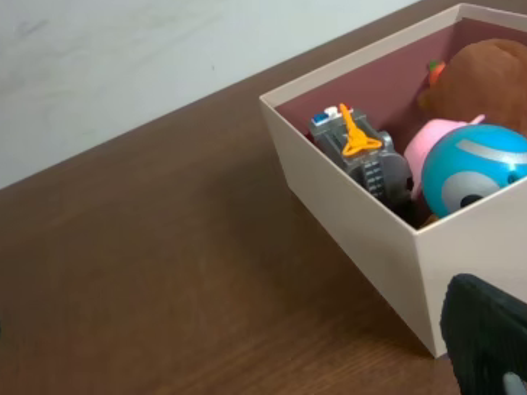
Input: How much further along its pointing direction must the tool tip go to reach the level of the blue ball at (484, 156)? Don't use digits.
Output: Fourteen centimetres.
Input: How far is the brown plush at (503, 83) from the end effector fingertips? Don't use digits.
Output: Twenty-eight centimetres.
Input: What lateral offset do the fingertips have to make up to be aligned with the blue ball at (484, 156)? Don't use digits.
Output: Right by fourteen centimetres.
